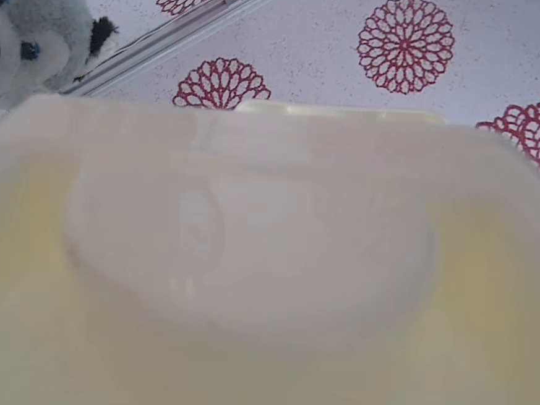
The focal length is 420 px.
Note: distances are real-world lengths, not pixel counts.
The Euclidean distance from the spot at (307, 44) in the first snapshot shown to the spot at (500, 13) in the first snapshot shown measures 347 millimetres.
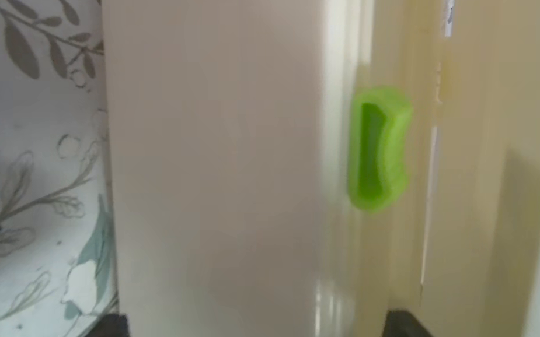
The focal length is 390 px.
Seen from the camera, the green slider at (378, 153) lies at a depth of 82 millimetres.
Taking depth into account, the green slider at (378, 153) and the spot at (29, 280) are 100 millimetres apart.
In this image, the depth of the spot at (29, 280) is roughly 113 millimetres.
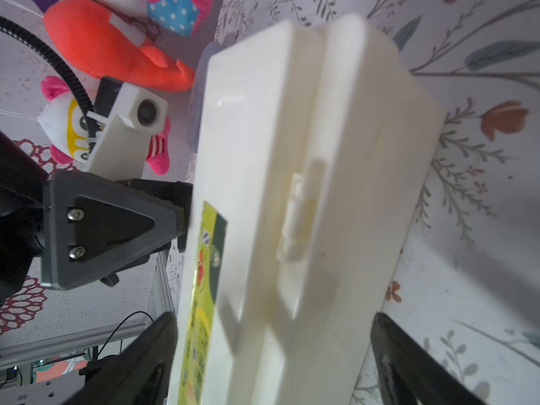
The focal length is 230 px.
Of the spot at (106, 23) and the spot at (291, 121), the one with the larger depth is the spot at (106, 23).
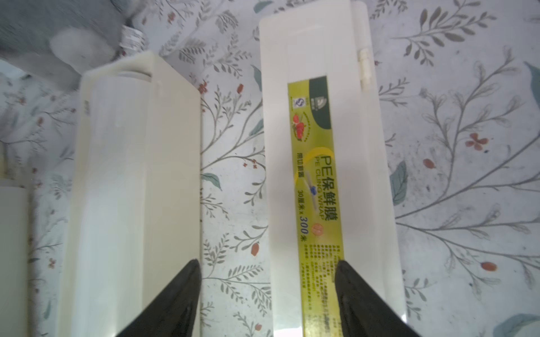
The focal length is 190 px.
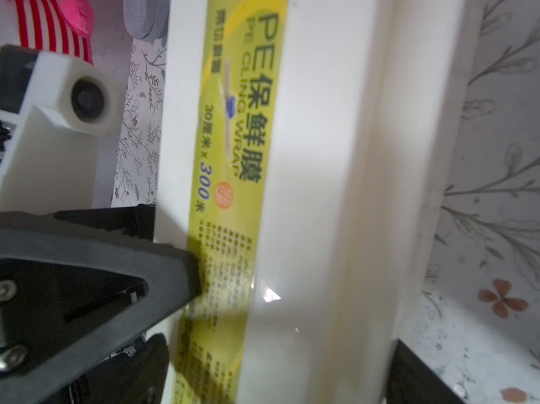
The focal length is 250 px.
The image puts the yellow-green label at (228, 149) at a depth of 80 millimetres.
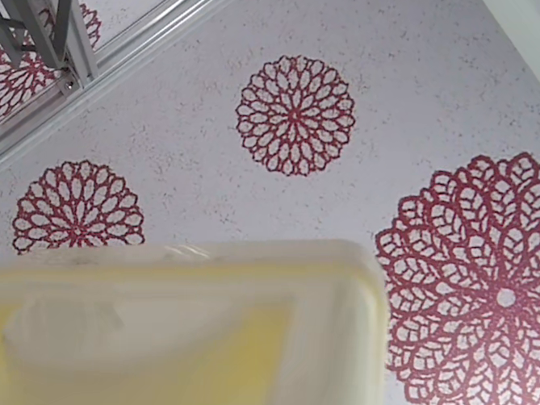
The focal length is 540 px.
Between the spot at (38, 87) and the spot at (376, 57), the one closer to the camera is the spot at (38, 87).
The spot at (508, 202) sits 914 millimetres from the camera.
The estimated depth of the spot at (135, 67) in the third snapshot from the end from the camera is 168 millimetres.
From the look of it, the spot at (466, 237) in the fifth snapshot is 112 millimetres from the camera.
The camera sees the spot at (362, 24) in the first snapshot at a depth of 861 millimetres.
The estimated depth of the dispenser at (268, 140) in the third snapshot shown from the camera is 76 millimetres.
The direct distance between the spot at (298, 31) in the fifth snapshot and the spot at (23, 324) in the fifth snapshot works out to 122 millimetres.
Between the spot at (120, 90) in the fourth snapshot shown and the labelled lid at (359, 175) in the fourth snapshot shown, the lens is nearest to the labelled lid at (359, 175) in the fourth snapshot shown.
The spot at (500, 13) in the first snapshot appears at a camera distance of 863 millimetres.
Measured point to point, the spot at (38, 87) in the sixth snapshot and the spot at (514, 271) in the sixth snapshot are 737 millimetres apart.
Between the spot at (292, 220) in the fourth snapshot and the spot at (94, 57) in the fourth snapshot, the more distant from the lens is the spot at (94, 57) in the fourth snapshot.
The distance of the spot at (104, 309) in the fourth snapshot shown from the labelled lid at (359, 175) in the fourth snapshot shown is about 204 millimetres.
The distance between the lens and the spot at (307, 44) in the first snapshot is 860 millimetres.
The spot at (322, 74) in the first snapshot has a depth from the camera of 861 millimetres.
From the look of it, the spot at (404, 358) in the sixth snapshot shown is 854 millimetres from the camera.
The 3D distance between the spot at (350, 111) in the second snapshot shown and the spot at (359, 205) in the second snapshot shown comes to 20 millimetres.
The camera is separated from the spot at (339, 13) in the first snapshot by 860 millimetres.
